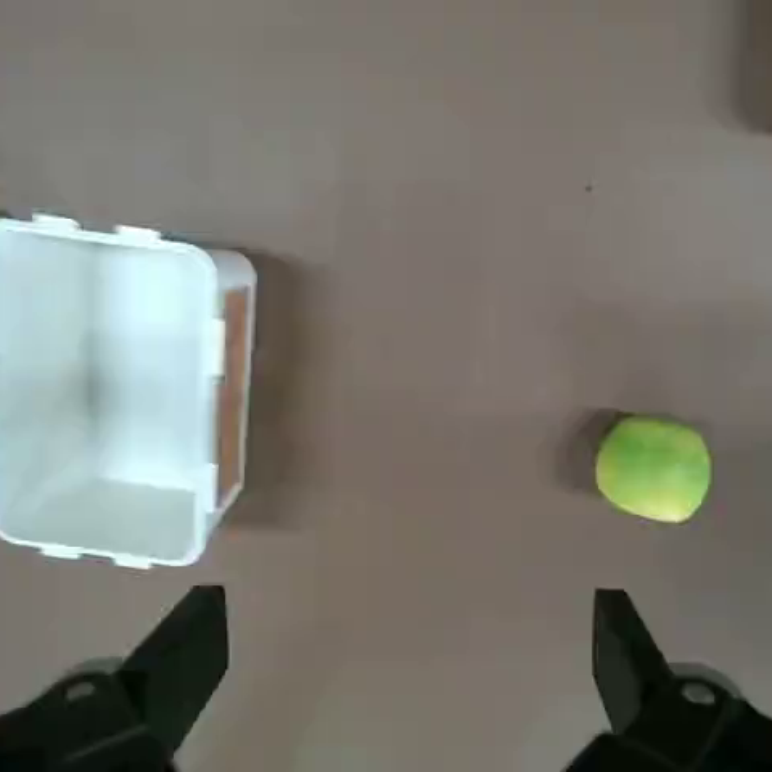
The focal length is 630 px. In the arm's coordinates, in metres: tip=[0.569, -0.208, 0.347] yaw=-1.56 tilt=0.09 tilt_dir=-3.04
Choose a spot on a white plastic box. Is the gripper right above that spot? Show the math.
White plastic box: at (113, 336)
Spot straight below the gripper: (439, 365)
Offset right in the picture ≈ -0.260 m
Offset up in the picture ≈ 0.025 m
Picture right, in the arm's axes = (cos(yaw), sin(yaw)) = (cos(-1.56), sin(-1.56)) = (0.011, -1.000)
Picture up, in the arm's axes = (-sin(yaw), cos(yaw)) = (1.000, 0.011)
Move = offset right × picture right + offset up × picture up = -0.260 × (0.011, -1.000) + 0.025 × (1.000, 0.011) = (0.022, 0.260) m
Goal = tip + move = (0.569, -0.208) + (0.022, 0.260) = (0.591, 0.052) m
Length of the move = √(0.022² + 0.260²) = 0.261 m
Lined up (within 0.02 m)? 0.261 ≥ 0.02, so no
